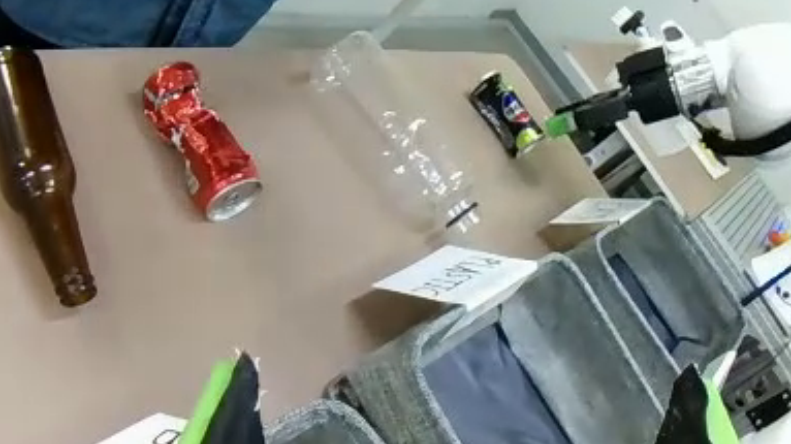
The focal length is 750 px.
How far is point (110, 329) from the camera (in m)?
0.478
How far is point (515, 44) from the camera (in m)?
3.846
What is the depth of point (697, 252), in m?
0.987
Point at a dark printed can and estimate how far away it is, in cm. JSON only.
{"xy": [498, 104], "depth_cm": 99.8}
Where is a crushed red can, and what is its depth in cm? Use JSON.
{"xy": [217, 166], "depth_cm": 57.5}
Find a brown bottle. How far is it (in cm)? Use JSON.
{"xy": [34, 166], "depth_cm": 45.5}
